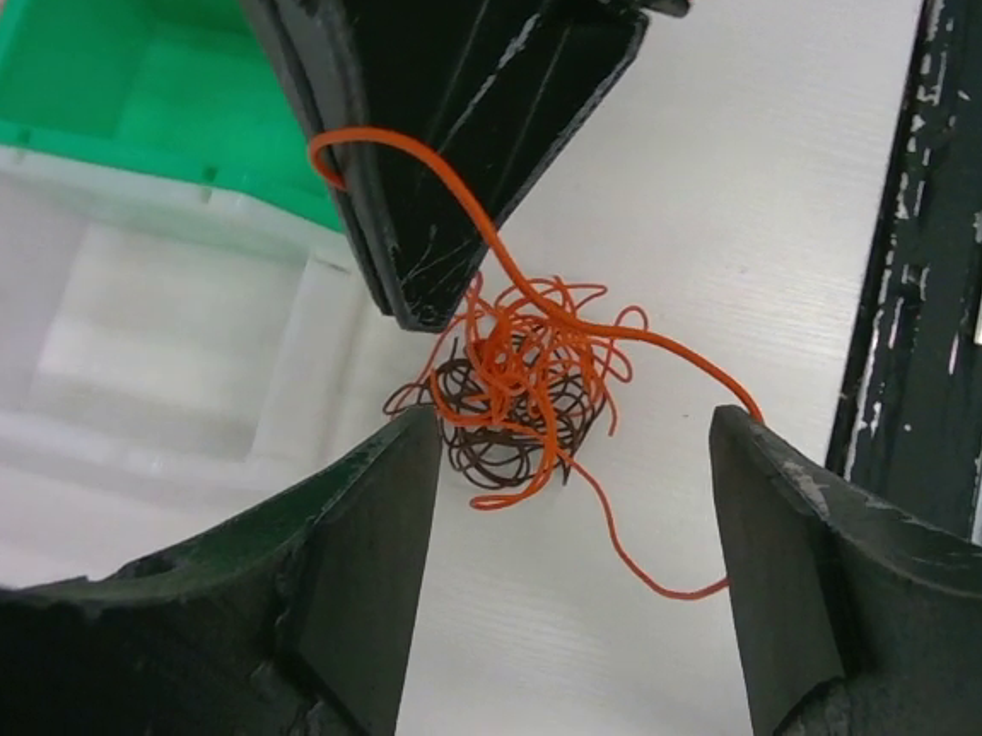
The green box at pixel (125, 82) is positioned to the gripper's left.
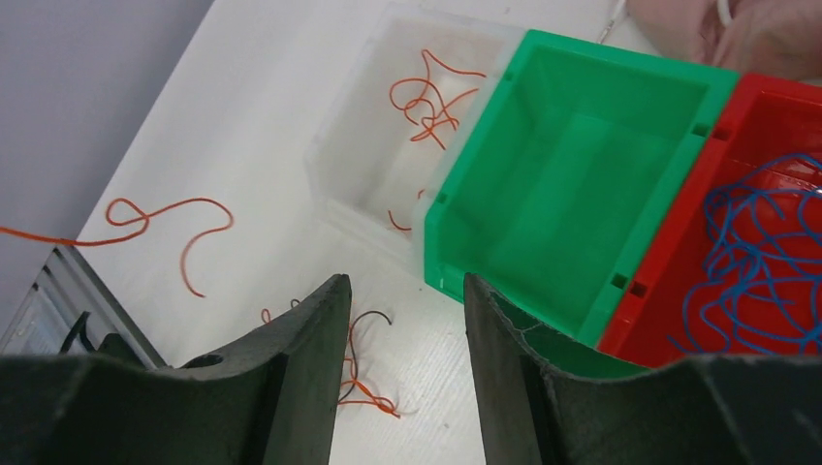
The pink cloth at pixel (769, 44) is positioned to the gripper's right.
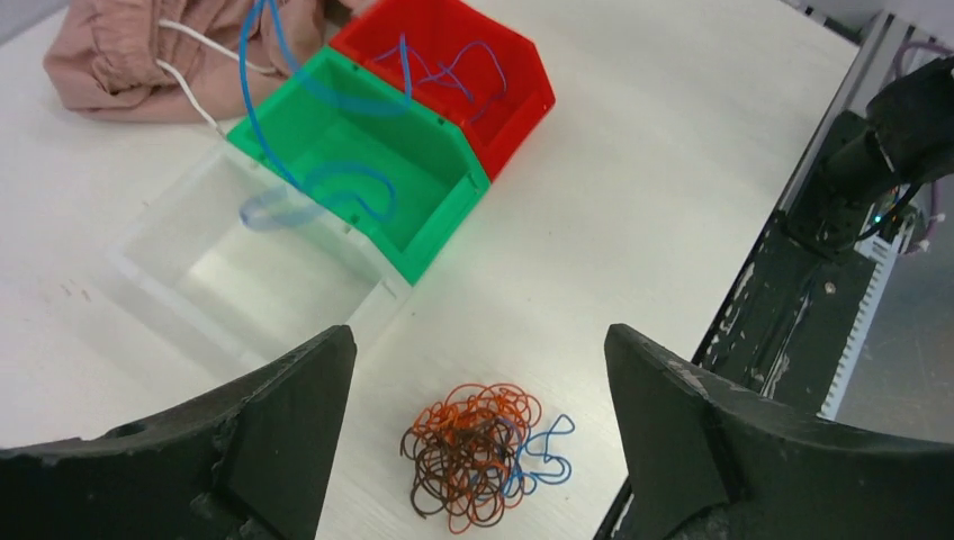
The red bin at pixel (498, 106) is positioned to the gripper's right.
